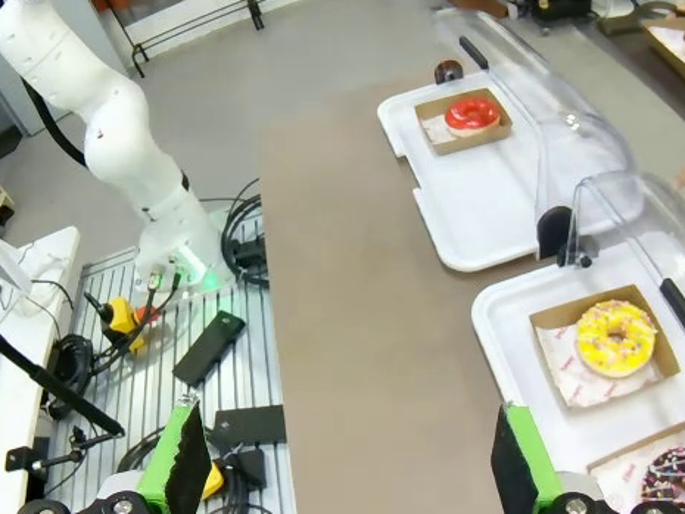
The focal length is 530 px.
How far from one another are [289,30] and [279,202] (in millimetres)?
3120

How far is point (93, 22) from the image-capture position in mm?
3558

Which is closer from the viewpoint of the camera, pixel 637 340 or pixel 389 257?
pixel 637 340

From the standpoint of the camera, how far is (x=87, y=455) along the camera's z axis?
2.718 feet

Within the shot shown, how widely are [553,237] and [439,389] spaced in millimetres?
245

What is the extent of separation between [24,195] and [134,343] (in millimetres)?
3049

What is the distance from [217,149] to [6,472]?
2208mm

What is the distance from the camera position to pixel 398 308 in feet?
2.27

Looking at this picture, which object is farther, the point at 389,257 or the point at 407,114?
the point at 407,114

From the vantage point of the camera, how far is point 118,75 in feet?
2.73

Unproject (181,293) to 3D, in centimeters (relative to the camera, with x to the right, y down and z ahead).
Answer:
(-31.5, 7.1, 101.4)

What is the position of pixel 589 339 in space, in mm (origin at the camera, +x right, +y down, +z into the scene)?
(278, 90, 550)

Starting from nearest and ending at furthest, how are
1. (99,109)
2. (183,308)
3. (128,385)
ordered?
(99,109) < (128,385) < (183,308)

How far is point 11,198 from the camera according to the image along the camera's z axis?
322.3 centimetres

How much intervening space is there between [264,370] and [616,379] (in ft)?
1.82

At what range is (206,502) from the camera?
0.72 meters

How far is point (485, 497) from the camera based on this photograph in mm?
499

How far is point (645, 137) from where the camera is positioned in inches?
77.94

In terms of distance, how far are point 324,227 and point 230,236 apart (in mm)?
302

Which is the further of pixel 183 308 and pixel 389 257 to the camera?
pixel 183 308

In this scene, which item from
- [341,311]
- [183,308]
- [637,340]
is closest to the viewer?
[637,340]

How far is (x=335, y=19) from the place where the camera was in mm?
3516

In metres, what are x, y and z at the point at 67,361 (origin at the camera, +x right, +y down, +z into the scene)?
(-0.548, 0.205, 0.950)
